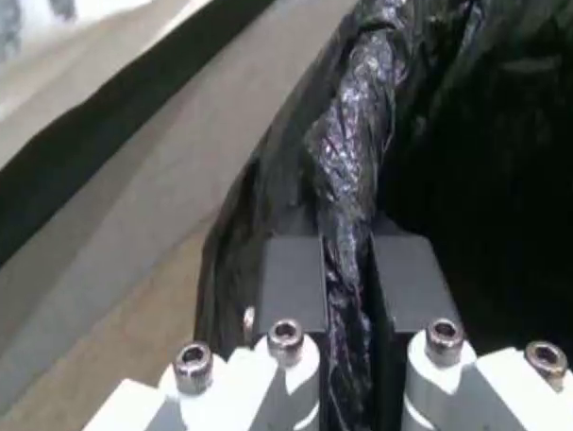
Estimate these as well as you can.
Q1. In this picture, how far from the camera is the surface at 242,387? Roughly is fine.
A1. Approx. 8 cm.

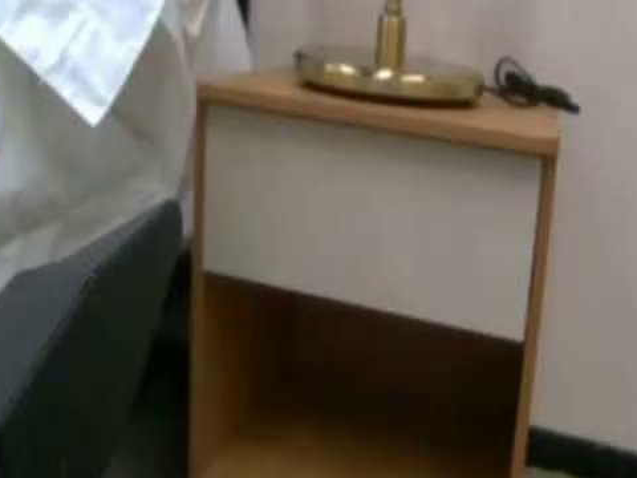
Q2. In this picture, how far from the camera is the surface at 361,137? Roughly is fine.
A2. Approx. 67 cm.

